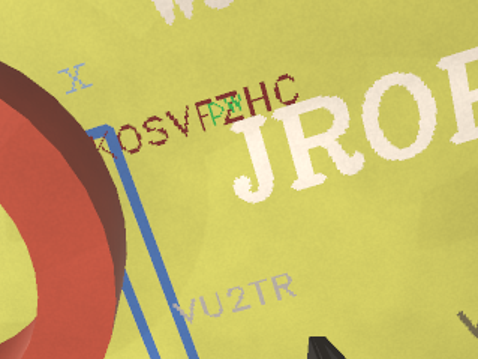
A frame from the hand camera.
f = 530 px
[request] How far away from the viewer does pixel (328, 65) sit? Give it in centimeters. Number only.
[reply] 13.5
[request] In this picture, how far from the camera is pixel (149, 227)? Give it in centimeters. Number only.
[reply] 14.6
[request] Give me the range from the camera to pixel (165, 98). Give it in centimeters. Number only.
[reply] 13.4
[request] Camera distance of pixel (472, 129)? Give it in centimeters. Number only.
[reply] 14.5
